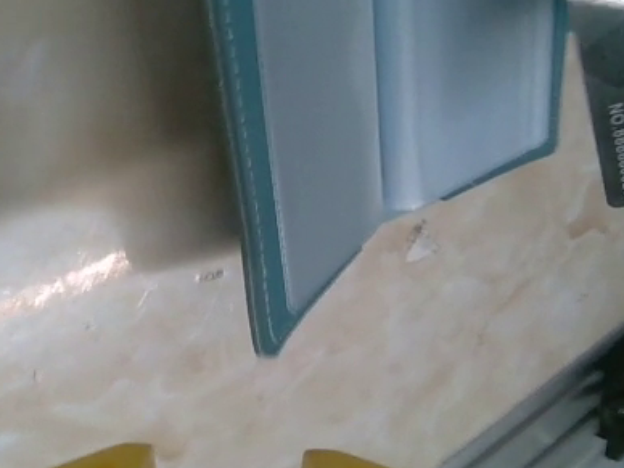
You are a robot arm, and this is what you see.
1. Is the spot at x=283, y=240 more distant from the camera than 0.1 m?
yes
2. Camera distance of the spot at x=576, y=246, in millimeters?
~282 mm
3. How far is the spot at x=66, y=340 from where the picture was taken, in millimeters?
~141 mm
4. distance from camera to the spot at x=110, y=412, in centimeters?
~15.4 cm
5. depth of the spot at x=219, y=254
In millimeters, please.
~164 mm
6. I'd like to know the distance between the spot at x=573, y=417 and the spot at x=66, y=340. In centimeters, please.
~27.0 cm
